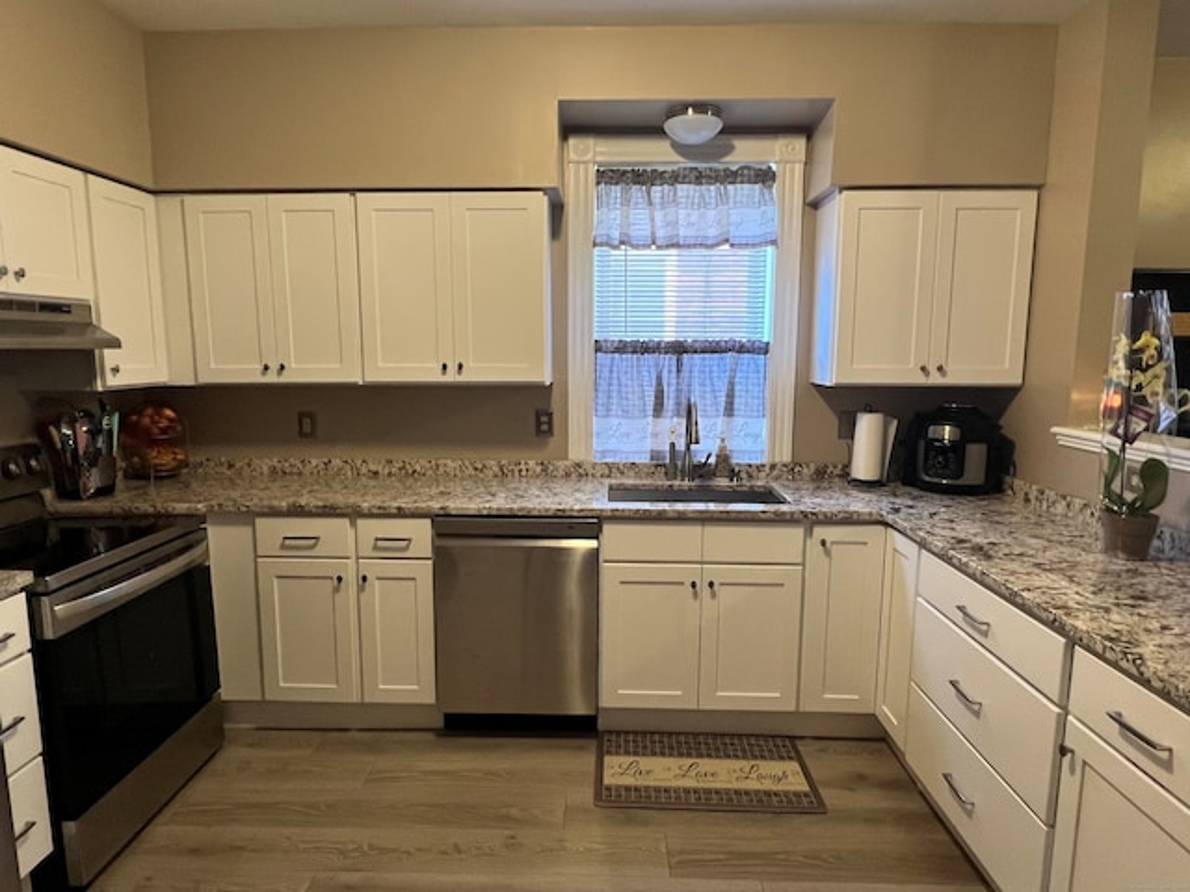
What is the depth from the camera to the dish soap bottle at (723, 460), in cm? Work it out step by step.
Opposite edges: (724, 437), (722, 478)
Actual span across the line of sight ≈ 18.6 cm
Span in pixels = sqrt((724 - 722)^2 + (478 - 437)^2) = 41 px
Focal length ≈ 690 px
Distance = focal length * actual span / span in pixels = 690 * 18.6 / 41 = 313.0 cm
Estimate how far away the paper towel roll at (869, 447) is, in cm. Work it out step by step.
Opposite edges: (869, 411), (866, 483)
Actual span across the line of sight ≈ 29.8 cm
Span in pixels = sqrt((869 - 866)^2 + (483 - 411)^2) = 72 px
Distance = focal length * actual span / span in pixels = 690 * 29.8 / 72 = 285.6 cm
